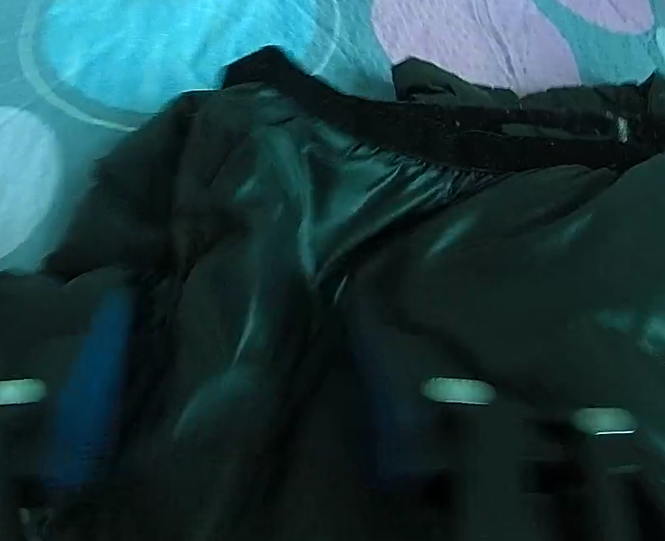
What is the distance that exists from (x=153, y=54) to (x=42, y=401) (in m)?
0.186

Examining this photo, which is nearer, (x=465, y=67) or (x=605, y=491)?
(x=605, y=491)

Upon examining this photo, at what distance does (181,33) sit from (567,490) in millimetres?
235

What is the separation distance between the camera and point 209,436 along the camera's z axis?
4.07 inches

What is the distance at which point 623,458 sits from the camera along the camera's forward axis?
0.068 metres

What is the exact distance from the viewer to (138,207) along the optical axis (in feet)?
0.455

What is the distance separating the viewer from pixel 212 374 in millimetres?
109

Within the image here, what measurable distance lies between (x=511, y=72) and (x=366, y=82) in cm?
8.9

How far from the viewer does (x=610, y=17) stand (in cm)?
30.4

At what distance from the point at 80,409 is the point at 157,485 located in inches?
1.32

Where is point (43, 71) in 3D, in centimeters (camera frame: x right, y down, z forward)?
(-13.0, -8.7, 19.2)

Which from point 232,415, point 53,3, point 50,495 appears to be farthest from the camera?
point 53,3

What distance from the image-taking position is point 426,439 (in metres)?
0.074

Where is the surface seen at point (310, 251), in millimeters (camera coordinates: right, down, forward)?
(-6, -5, 132)

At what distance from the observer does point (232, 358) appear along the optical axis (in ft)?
0.365

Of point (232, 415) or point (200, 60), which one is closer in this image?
point (232, 415)

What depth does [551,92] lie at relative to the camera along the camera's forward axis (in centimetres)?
24.6

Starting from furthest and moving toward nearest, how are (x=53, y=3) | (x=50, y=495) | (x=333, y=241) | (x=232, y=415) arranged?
(x=53, y=3)
(x=333, y=241)
(x=232, y=415)
(x=50, y=495)

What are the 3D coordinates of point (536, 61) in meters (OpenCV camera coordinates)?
(0.123, -0.112, 0.262)

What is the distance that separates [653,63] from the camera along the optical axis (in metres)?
0.294

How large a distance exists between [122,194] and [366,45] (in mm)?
155

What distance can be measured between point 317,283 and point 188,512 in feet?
0.211

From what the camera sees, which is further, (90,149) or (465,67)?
(465,67)
